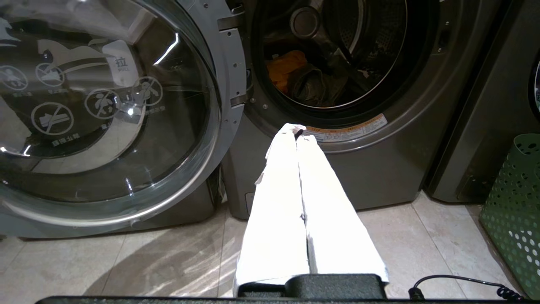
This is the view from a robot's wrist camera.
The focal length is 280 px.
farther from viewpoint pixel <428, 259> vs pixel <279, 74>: pixel <279, 74>
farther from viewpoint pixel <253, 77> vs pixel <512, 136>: pixel <512, 136>
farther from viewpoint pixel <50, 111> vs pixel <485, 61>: pixel <485, 61>
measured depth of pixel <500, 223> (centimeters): 79.5
